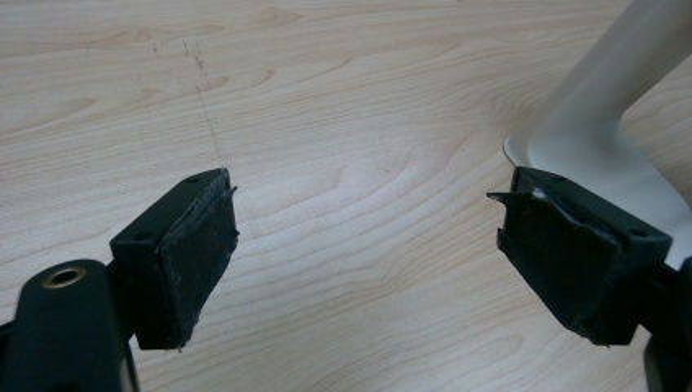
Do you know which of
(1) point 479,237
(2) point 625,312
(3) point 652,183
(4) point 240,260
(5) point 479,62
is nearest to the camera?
(2) point 625,312

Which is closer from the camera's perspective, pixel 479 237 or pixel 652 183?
pixel 479 237

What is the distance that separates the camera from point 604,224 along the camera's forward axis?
7.2cm

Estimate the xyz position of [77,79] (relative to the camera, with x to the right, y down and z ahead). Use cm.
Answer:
(-17.0, -7.4, 22.3)

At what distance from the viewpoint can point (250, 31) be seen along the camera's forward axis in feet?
0.91

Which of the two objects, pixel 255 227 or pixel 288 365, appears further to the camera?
pixel 255 227

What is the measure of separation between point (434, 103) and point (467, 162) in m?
0.06

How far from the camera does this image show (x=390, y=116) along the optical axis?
0.26 m

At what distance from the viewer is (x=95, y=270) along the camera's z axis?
0.225 feet

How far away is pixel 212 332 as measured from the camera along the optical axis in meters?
0.16

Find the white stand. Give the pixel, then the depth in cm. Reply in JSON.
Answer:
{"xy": [603, 105], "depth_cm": 23.2}

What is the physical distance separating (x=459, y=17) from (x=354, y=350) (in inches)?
12.76

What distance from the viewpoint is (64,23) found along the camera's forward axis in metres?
0.24

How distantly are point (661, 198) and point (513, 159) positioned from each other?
107mm

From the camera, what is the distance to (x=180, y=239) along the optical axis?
0.07m

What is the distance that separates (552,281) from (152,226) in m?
0.09

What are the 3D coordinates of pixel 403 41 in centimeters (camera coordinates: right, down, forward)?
(5.2, -13.4, 30.7)

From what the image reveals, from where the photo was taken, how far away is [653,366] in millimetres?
63
